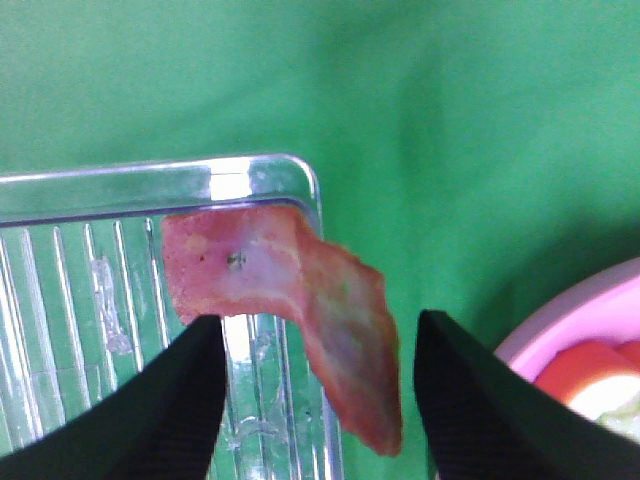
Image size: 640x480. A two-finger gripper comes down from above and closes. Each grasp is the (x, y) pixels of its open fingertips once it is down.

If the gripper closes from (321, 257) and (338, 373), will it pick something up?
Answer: No

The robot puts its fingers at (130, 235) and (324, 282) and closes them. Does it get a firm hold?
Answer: No

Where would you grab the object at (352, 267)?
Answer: [[262, 315], [420, 301]]

